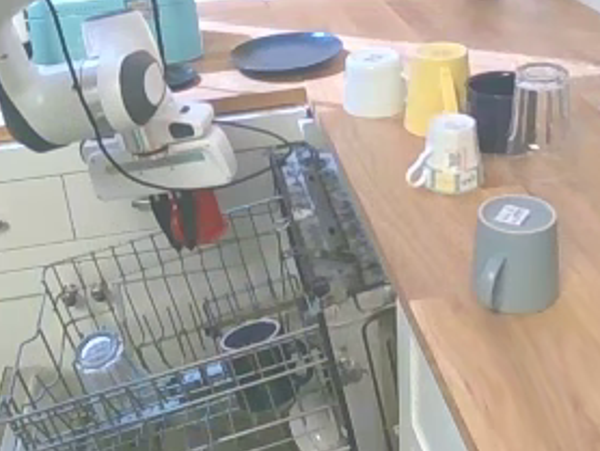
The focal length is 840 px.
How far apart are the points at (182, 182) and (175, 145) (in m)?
0.061
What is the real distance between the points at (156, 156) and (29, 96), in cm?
22.1
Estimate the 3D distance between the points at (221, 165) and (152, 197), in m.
0.120
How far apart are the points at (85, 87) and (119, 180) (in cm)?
21.7
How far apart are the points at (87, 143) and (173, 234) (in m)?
0.172
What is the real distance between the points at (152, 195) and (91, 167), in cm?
8.9
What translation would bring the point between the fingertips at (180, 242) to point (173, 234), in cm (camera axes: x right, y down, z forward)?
-0.6, -1.4, -1.5
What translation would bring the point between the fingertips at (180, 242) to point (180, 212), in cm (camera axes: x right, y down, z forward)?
0.6, -4.6, -3.0
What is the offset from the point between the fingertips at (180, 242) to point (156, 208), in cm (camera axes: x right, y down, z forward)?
-2.7, -5.2, -3.2
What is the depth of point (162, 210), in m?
1.162
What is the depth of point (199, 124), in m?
1.087
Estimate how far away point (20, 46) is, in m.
0.895
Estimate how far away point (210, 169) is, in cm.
111.6
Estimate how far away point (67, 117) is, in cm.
96.2
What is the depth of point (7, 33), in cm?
87.2
